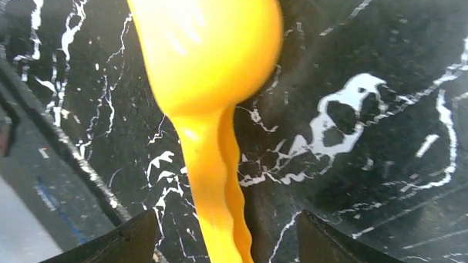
| approach-axis distance from the gripper tips to the yellow scoop | 0.018 metres. |
| the yellow scoop lateral displacement from the fingertips | Left by 0.005 metres. |
